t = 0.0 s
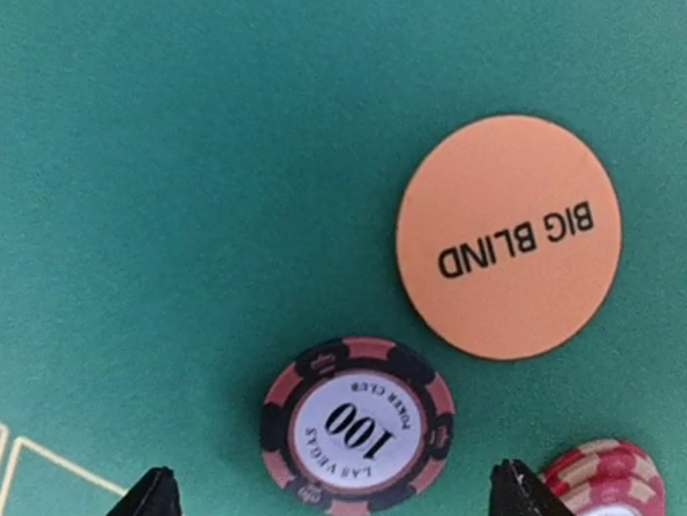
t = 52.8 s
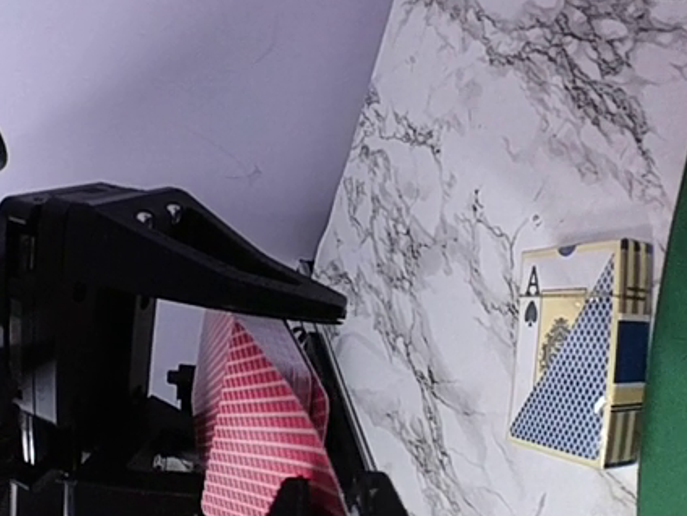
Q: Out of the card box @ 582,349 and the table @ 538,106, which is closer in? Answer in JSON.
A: {"answer": "card box"}
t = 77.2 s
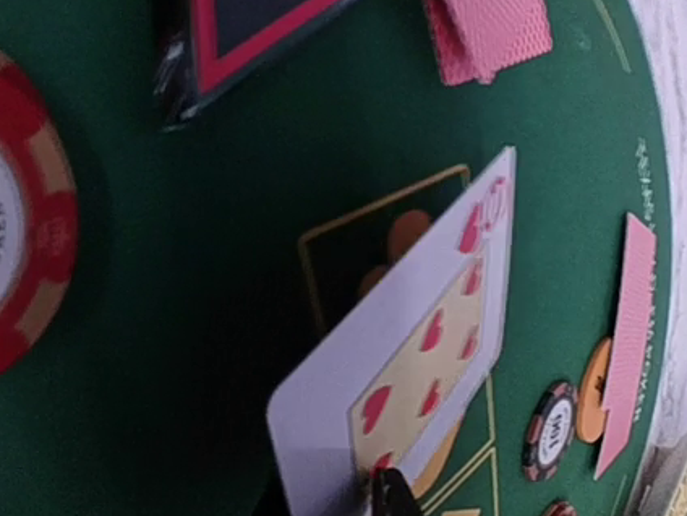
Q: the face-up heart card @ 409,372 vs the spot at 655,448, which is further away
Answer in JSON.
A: {"answer": "spot at 655,448"}
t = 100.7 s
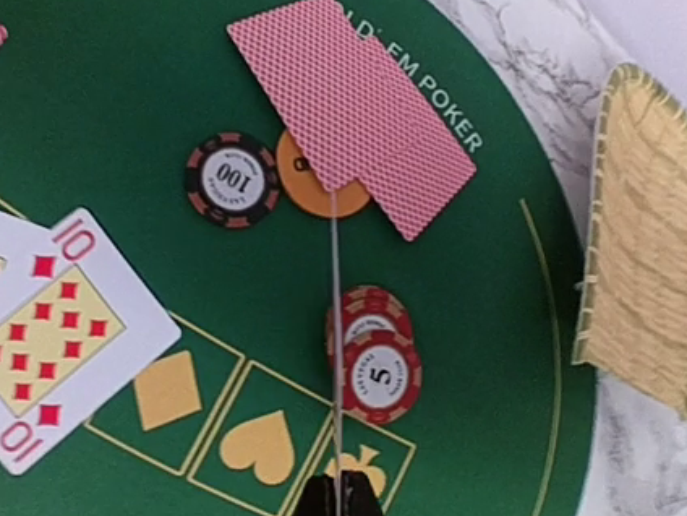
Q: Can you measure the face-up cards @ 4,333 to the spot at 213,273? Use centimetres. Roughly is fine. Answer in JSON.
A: {"answer_cm": 9}
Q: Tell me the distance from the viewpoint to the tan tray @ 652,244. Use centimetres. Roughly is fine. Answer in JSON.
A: {"answer_cm": 34}
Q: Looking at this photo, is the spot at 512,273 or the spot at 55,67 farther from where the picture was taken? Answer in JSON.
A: {"answer": "spot at 512,273"}
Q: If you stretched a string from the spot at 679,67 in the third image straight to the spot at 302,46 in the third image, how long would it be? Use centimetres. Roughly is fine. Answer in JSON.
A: {"answer_cm": 32}
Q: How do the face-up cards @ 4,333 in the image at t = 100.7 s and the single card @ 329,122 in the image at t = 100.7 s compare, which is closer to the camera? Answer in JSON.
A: {"answer": "face-up cards"}
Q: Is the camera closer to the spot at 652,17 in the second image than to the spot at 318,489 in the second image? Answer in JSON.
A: {"answer": false}
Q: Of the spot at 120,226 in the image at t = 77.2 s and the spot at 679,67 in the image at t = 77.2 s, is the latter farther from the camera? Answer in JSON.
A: {"answer": true}
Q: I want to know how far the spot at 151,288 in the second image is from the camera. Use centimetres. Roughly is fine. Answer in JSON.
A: {"answer_cm": 14}
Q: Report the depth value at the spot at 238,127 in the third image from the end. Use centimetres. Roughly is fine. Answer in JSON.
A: {"answer_cm": 58}
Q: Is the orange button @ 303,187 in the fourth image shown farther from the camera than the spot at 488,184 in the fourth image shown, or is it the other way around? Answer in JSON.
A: {"answer": "spot at 488,184 in the fourth image shown"}
